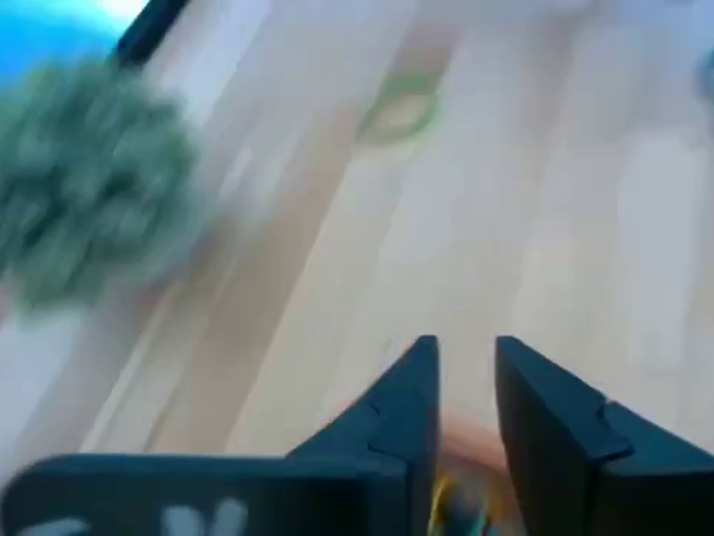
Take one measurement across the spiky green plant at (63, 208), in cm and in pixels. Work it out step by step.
Actual size ≈ 12.3 cm
Edge pixels: (36, 69), (81, 300)
Size in pixels = sqrt((81 - 36)^2 + (300 - 69)^2) = 235 px
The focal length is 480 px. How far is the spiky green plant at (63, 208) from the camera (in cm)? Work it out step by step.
Distance = focal length * actual size / size in pixels = 480 * 12.3 / 235 = 25.1 cm
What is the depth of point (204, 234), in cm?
35.1
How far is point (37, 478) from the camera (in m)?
0.036
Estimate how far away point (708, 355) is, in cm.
25.8
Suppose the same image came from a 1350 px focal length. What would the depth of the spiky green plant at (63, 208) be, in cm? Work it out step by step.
Distance = focal length * actual size / size in pixels = 1350 * 12.3 / 235 = 70.7 cm
